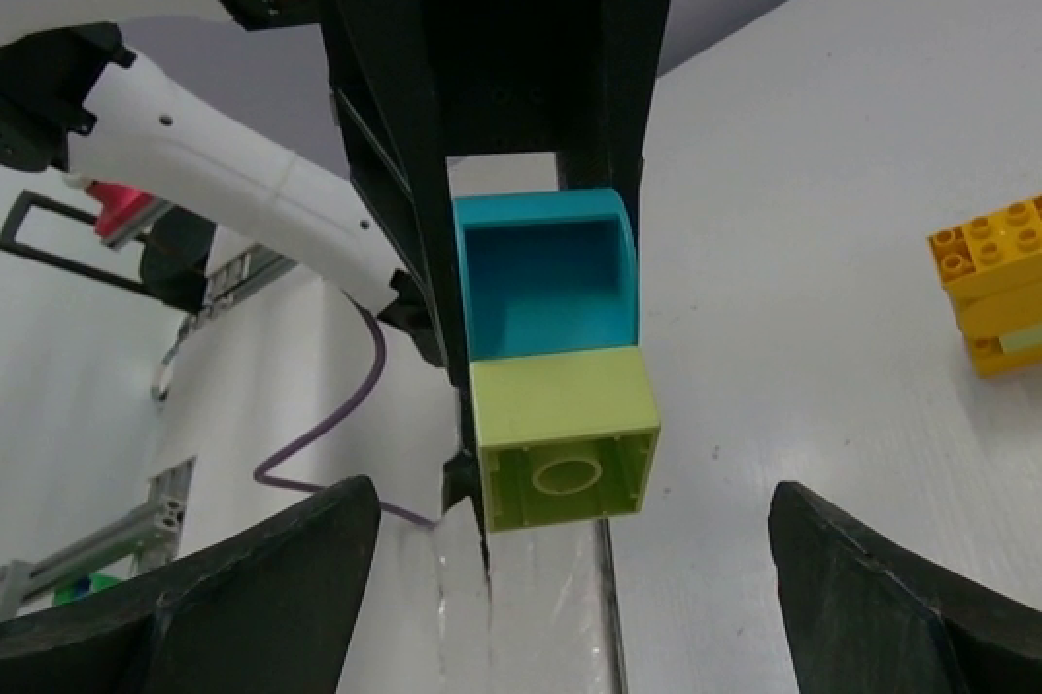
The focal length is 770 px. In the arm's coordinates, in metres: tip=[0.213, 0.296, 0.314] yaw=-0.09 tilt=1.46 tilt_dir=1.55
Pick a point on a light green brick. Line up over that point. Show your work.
Light green brick: at (568, 422)
Going straight down, the gripper lands at: (571, 493)
Error right in the picture: about 0.011 m
Error up in the picture: about 0.003 m
Picture right, in the arm's axes = (cos(yaw), sin(yaw)) = (cos(-0.09), sin(-0.09)) = (0.996, -0.090)
Picture up, in the arm's axes = (-sin(yaw), cos(yaw)) = (0.090, 0.996)
Move = error right * picture right + error up * picture up = 0.011 * (0.996, -0.090) + 0.003 * (0.090, 0.996) = (0.011, 0.002) m
Goal = tip + move = (0.213, 0.296) + (0.011, 0.002) = (0.224, 0.298) m
Distance to move = sqrt(0.011^2 + 0.002^2) = 0.011 m
Lined up to begin with (within 0.02 m)? 0.011 < 0.02, so yes
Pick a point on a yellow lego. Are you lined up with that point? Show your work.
Yellow lego: at (1017, 275)
Going straight down, the gripper lands at: (571, 493)
Error right in the picture: about 0.101 m
Error up in the picture: about 0.168 m
Picture right, in the arm's axes = (cos(yaw), sin(yaw)) = (cos(-0.09), sin(-0.09)) = (0.996, -0.090)
Picture up, in the arm's axes = (-sin(yaw), cos(yaw)) = (0.090, 0.996)
Move = error right * picture right + error up * picture up = 0.101 * (0.996, -0.090) + 0.168 * (0.090, 0.996) = (0.116, 0.158) m
Goal = tip + move = (0.213, 0.296) + (0.116, 0.158) = (0.329, 0.454) m
Distance to move = sqrt(0.116^2 + 0.158^2) = 0.196 m
Lined up (within 0.02 m)? 0.196 >= 0.02, so no
